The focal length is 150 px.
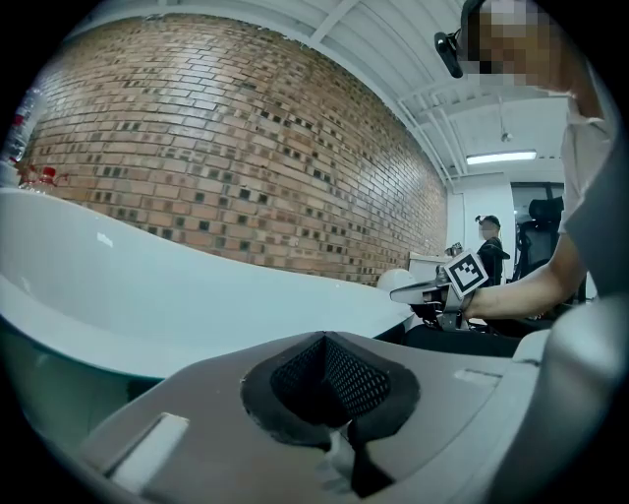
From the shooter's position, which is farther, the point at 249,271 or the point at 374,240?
the point at 374,240

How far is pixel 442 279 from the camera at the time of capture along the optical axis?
240mm

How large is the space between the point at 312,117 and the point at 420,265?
5.378 ft

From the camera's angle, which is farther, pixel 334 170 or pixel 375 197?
pixel 375 197

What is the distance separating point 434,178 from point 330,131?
7.577ft

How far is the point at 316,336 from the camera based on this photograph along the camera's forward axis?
97mm

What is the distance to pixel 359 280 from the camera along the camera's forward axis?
108.3 centimetres

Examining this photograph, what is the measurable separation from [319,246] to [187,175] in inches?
30.14

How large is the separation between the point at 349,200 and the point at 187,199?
0.918 m

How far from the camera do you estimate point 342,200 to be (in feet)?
3.065

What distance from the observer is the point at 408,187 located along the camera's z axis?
1424 mm

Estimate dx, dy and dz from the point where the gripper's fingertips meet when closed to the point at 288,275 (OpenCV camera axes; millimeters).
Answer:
(-146, 53, 614)

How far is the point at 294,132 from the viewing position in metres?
0.712

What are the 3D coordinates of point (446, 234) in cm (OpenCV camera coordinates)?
(267.6, -39.0, 246.8)

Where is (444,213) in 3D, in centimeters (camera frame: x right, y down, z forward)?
(252.8, -80.2, 234.0)

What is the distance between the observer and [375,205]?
1.119 m

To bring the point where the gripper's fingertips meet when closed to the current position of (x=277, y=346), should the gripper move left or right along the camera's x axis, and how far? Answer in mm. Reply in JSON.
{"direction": "left", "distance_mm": 32}

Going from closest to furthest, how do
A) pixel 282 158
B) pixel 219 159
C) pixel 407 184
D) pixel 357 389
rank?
pixel 357 389 < pixel 219 159 < pixel 282 158 < pixel 407 184

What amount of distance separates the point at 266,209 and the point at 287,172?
0.232 m

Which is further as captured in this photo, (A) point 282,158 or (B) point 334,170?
(B) point 334,170

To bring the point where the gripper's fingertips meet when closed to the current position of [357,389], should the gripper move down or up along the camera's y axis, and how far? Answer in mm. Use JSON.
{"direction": "down", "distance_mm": 21}

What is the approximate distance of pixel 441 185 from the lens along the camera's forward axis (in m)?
2.256

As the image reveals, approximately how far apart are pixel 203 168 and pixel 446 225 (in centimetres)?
373.8

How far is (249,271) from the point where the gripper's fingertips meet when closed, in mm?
601

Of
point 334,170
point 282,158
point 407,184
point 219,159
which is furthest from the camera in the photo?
point 407,184

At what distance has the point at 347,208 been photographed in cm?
96.0

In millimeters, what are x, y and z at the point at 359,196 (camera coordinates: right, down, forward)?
(309, -414, 1011)
